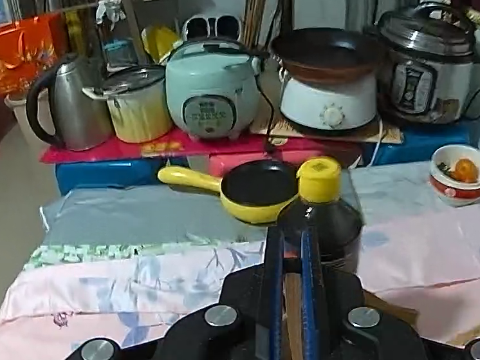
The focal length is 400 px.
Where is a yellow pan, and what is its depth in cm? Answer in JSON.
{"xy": [252, 190], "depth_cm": 68.3}
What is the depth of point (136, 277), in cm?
52.5
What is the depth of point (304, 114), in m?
0.876
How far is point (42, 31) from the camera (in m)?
1.526
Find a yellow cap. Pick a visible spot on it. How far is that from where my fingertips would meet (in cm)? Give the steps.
Where the fingertips would meet: at (291, 243), depth: about 13.1 cm
Yellow cap: at (320, 173), depth: about 31.1 cm
Forward = object depth - fingertip depth = 31.1 - 13.1 = 18.0 cm
Right of the fingertips: about 2.2 cm
Down from the fingertips: about -0.8 cm
Straight-line distance = sqrt(forward^2 + right^2 + down^2) = sqrt(18.0^2 + 2.2^2 + (-0.8)^2) = 18.2 cm
